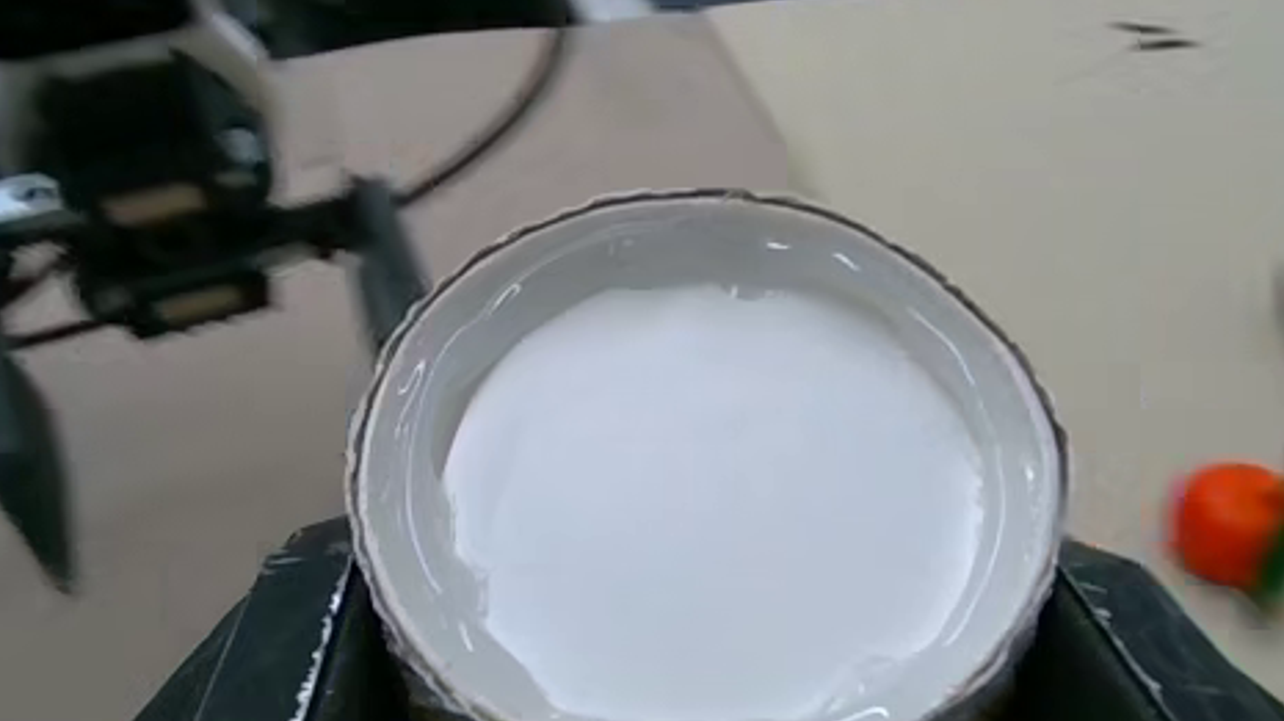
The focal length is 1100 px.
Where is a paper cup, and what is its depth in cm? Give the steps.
Location: (711, 636)
Edges: (352, 468), (991, 706)
Apparent size = sqrt((991 - 352)^2 + (706 - 468)^2) = 682 px
Actual size ≈ 4.8 cm
Depth = focal length * actual size / apparent size = 1100 * 4.8 / 682 = 7.7 cm
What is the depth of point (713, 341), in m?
0.091
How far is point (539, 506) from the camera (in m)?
0.083
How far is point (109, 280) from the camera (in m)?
0.236
